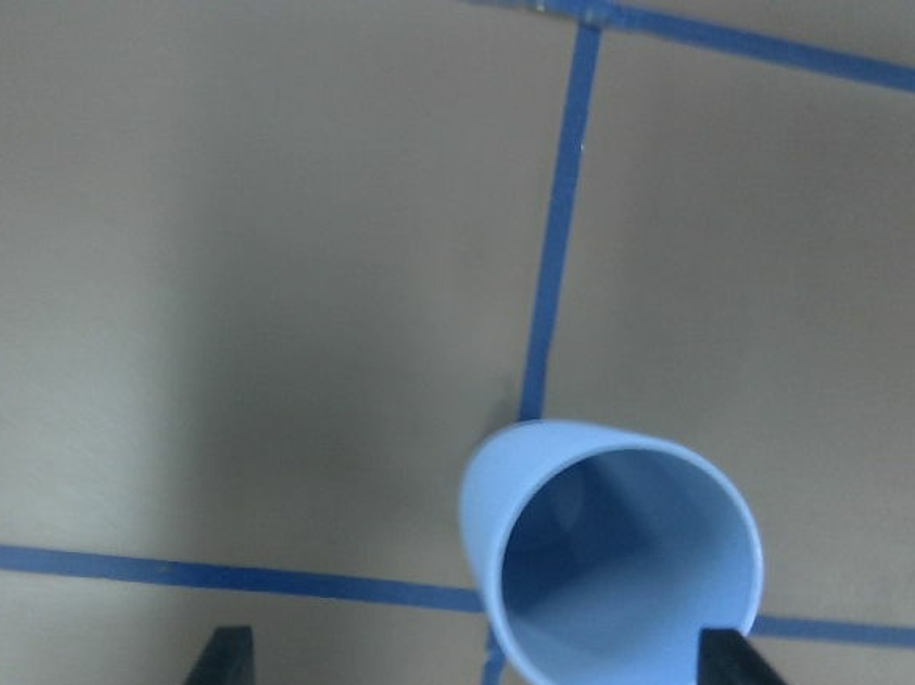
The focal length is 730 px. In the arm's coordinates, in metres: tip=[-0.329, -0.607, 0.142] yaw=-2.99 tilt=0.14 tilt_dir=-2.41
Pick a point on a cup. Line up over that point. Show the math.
Cup: at (615, 544)
Going straight down, the gripper lands at: (405, 507)
Gap right in the picture ≈ 0.078 m
Gap up in the picture ≈ -0.012 m
Picture right, in the arm's axes = (cos(yaw), sin(yaw)) = (cos(-2.99), sin(-2.99)) = (-0.989, -0.151)
Picture up, in the arm's axes = (-sin(yaw), cos(yaw)) = (0.151, -0.989)
Move = gap right × picture right + gap up × picture up = 0.078 × (-0.989, -0.151) + (-0.012) × (0.151, -0.989) = (-0.079, 0.000) m
Goal = tip + move = (-0.329, -0.607) + (-0.079, 0.000) = (-0.408, -0.607) m
Distance to move = √((-0.079)² + 0.000²) = 0.079 m
Lined up already (within 0.02 m)? 0.079 ≥ 0.02, so no
